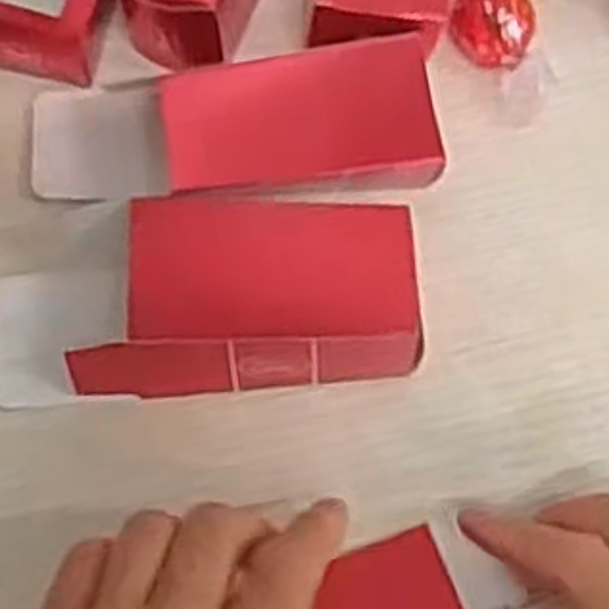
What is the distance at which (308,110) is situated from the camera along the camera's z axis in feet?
1.331

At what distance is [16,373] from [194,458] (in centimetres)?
6.6

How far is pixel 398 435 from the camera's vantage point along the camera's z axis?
40.1cm

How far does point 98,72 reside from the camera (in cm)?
43.9

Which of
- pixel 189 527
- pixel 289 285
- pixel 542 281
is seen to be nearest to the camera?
pixel 189 527

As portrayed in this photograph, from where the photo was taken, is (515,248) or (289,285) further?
(515,248)

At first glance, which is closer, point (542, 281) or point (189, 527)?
point (189, 527)

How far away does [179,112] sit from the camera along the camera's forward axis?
40.2 cm

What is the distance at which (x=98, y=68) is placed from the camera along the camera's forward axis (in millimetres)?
439

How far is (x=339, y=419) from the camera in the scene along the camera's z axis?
0.401 meters

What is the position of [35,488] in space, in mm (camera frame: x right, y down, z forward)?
(-86, 59, 394)

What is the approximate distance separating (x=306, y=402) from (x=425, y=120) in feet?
0.333

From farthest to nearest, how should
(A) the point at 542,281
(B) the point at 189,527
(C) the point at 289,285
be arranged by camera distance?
(A) the point at 542,281, (C) the point at 289,285, (B) the point at 189,527

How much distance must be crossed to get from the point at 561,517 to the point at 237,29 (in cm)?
20.6

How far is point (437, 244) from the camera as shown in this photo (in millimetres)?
425

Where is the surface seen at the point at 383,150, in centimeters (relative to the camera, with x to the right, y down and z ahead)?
(2.6, -5.1, 40.3)

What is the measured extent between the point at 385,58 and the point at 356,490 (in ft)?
0.469

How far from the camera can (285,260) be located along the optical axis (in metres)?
0.383

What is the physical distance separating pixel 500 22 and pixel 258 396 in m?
0.156

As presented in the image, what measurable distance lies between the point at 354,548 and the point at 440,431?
0.156ft

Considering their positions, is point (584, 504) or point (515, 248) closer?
point (584, 504)

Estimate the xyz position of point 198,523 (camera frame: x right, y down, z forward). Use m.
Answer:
(-0.029, 0.060, 0.340)

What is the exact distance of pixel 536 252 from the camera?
1.392ft
